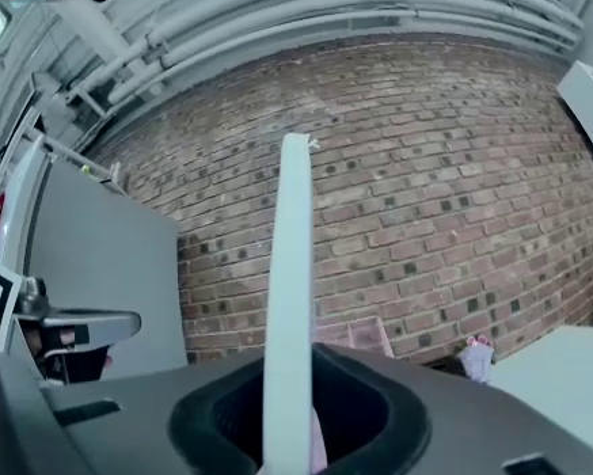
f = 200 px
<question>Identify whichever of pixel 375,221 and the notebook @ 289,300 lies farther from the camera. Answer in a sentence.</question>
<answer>Of pixel 375,221 and the notebook @ 289,300, the more remote from the camera is pixel 375,221.</answer>
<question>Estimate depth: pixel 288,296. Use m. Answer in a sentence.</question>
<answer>The distance between the lens and pixel 288,296 is 0.090 meters.</answer>
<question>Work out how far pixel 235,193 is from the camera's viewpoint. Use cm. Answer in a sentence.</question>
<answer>The depth of pixel 235,193 is 80.3 centimeters.</answer>
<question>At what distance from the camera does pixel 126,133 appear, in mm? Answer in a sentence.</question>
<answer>The estimated depth of pixel 126,133 from the camera is 1198 millimeters.</answer>
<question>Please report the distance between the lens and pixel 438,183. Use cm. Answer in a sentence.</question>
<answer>Pixel 438,183 has a depth from the camera of 63.5 centimeters.</answer>
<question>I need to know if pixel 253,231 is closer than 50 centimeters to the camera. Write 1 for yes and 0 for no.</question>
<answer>0</answer>
